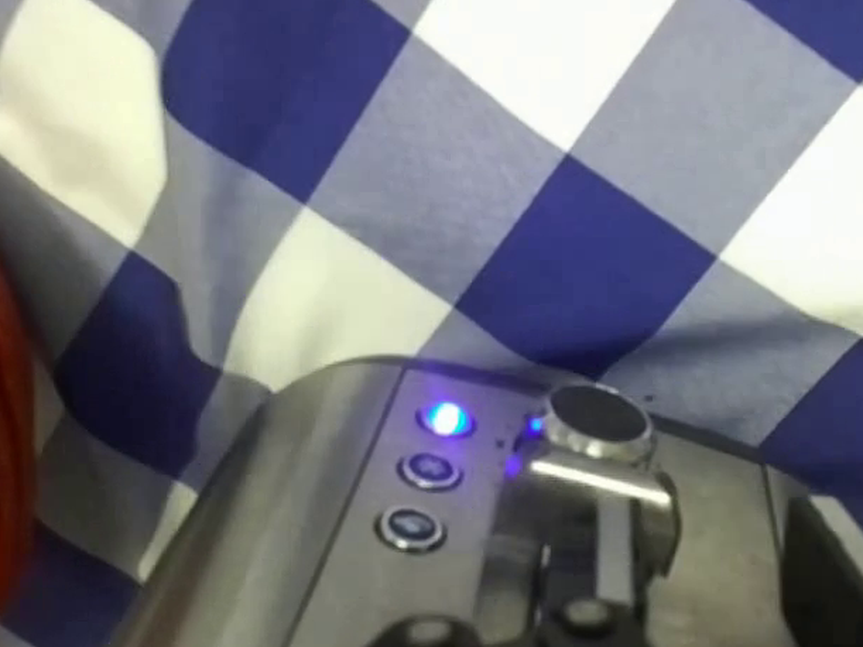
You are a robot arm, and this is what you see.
* **true width of the round knob at [595, 421]:** 0.8 inches.
